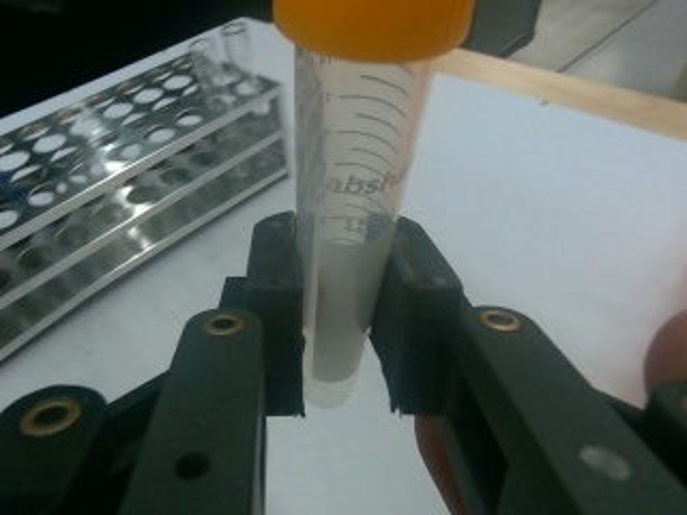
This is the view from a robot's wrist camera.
1. How far off is the point at [490, 344] from whoever took this picture (mm)? Roughly is fine. Number only.
70
2. How far does the point at [142, 348] lie from the point of view of this shot (mm)? Roughly is fine. Number only.
246
3. How far off is the point at [265, 101] from whoever took this picture (mm)? Roughly is fine. Number only.
295
